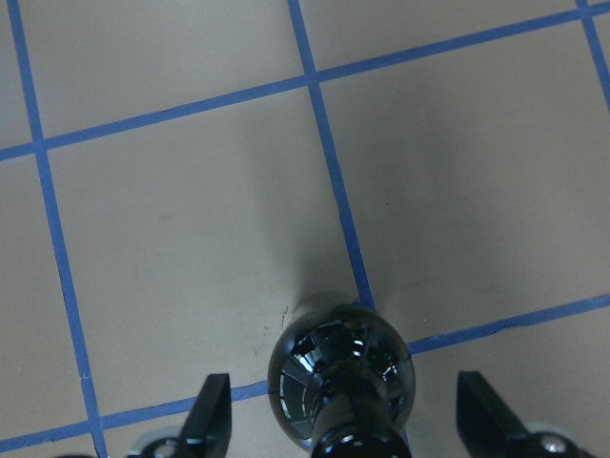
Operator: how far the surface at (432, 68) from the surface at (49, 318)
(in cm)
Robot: 38.6 cm.
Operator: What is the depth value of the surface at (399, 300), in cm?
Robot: 36.5 cm.
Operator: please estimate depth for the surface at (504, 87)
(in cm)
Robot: 37.4 cm.
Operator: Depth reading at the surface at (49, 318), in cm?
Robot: 36.7 cm.
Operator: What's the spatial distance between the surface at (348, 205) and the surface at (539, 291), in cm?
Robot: 17.3 cm.
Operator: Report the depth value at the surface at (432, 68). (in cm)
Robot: 37.6 cm.
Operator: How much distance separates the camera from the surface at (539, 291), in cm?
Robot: 36.4 cm.
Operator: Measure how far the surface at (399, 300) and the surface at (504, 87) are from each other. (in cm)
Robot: 20.1 cm.
